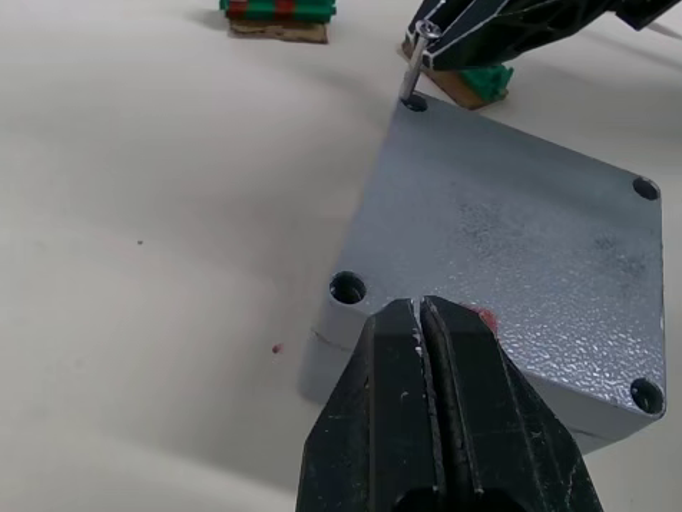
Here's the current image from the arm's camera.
Tell me whether point [50, 426] is closer to the camera than point [623, 357].
A. Yes
B. No
Answer: B.
Which of these is closer to the viewer: point [56, 412] or point [527, 415]?
A. point [527, 415]
B. point [56, 412]
Answer: A.
Is point [288, 65] or point [473, 412] the nearer one?
A. point [473, 412]
B. point [288, 65]
Answer: A.
What depth would a depth sensor at the camera report for point [131, 423]?
A. 14.6 centimetres
B. 23.3 centimetres
Answer: A.
